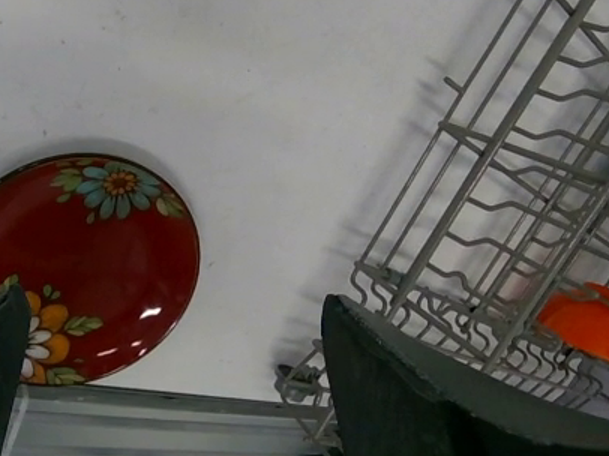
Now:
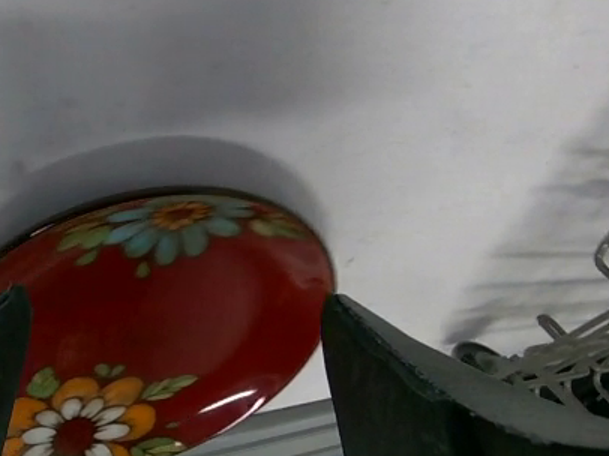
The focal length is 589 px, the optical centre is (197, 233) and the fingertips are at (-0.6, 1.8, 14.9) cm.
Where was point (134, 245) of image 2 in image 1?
[90, 198]
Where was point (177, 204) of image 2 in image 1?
[121, 173]
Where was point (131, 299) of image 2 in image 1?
[79, 239]
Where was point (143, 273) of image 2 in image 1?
[90, 221]
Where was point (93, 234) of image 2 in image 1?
[72, 181]
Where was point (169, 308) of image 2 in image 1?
[98, 255]
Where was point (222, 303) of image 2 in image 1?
[129, 263]
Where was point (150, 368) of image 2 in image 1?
[75, 302]
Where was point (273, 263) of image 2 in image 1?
[164, 239]
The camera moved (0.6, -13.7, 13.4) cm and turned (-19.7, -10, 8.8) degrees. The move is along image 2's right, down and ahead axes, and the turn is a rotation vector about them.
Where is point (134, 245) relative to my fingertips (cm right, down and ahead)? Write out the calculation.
In image 1: (90, 198)
Lens distortion: small
Without the rotation = (90, 198) rotated by (19.7, 10, -8.8) degrees = (170, -5)
Disparity in y = -5 - 245 = -250 px
Pixels from centre = -5 - 233 = -238 px
Depth = (focal length * move down - pixels from centre * move ahead) / disparity = (589 * (-13.7) - (-238) * 13.4) / (-250) = (-8069.3 - (-3189.2)) / (-250) = -4880.1 / (-250) = 19.5 cm
Right of the camera = (x - centre x) * depth / focal length = (134 - 197) * 19.5 / 589 = -2.1 cm
Down from the camera = (y - centre y) * depth / focal length = (245 - 233) * 19.5 / 589 = 0.4 cm
From the fingertips = (right, down, depth) - fingertips = (-2.1, 0.4, 19.5) - (-0.6, 1.8, 14.9) = (-1.5, -1.4, 4.6) cm
Between the fingers? no
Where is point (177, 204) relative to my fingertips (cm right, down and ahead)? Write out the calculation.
In image 1: (121, 173)
Lens distortion: small
Without the rotation = (121, 173) rotated by (19.7, 10, -8.8) degrees = (197, -40)
Disparity in y = -40 - 204 = -244 px
Pixels from centre = -40 - 233 = -273 px
Depth = (focal length * move down - pixels from centre * move ahead) / disparity = (589 * (-13.7) - (-273) * 13.4) / (-244) = (-8069.3 - (-3658.2)) / (-244) = -4411.1 / (-244) = 18.1 cm
Right of the camera = (x - centre x) * depth / focal length = (177 - 197) * 18.1 / 589 = -0.6 cm
Down from the camera = (y - centre y) * depth / focal length = (204 - 233) * 18.1 / 589 = -0.9 cm
From the fingertips = (right, down, depth) - fingertips = (-0.6, -0.9, 18.1) - (-0.6, 1.8, 14.9) = (0.0, -2.7, 3.2) cm
Between the fingers? no
